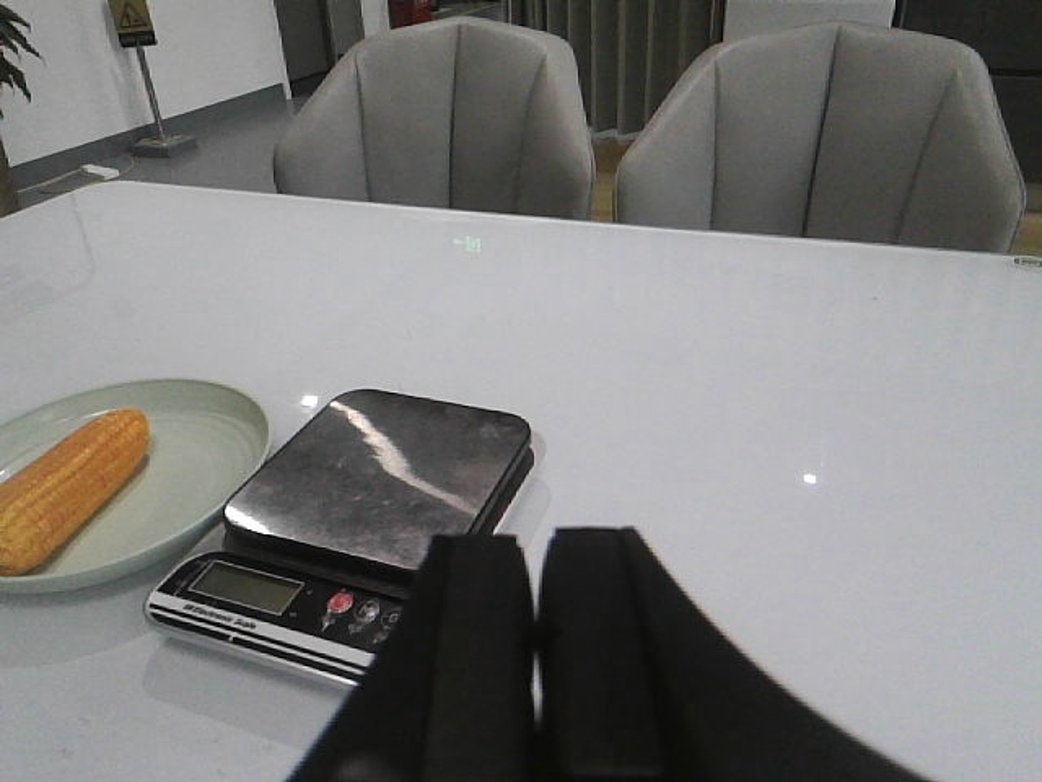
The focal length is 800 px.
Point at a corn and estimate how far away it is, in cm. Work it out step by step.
Location: (69, 484)
Opposite edges: (40, 458), (93, 517)
Size in pixels = sqrt((93 - 40)**2 + (517 - 458)**2) = 79 px
Real size ~ 4.4 cm
Distance from the camera = focal length * real size / size in pixels = 800 * 4.4 / 79 = 44.6 cm
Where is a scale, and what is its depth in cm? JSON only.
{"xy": [367, 487], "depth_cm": 43.8}
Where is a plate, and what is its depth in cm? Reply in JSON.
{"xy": [202, 463], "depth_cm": 51.7}
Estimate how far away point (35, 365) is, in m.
0.648
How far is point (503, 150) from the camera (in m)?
1.183
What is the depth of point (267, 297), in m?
0.748
